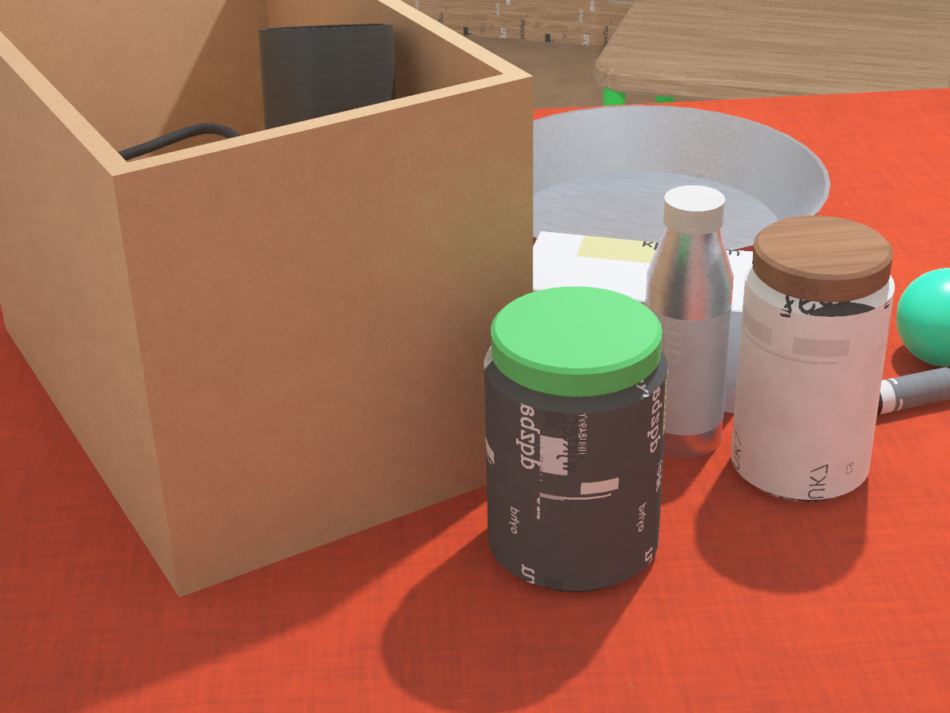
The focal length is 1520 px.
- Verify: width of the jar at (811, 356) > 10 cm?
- no
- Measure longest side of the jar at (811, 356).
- roughly 14.4 cm
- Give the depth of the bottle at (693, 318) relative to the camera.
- roughly 77.2 cm
